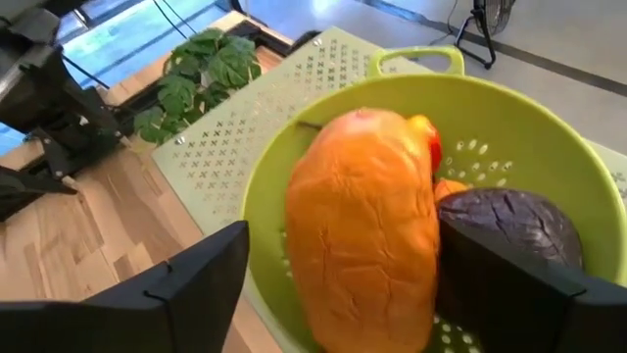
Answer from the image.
Is a 10 centimetres forward movement of the gripper going to undershoot the green colander with the fingertips?
nope
Determine which of the dark purple fruit @ x=509, y=230 and the orange oval fruit @ x=362, y=230 is farther from the gripper's fingertips and name it.
the dark purple fruit
From the wrist camera's view, toward which side should the green colander be moved to get in line with the gripper?
right
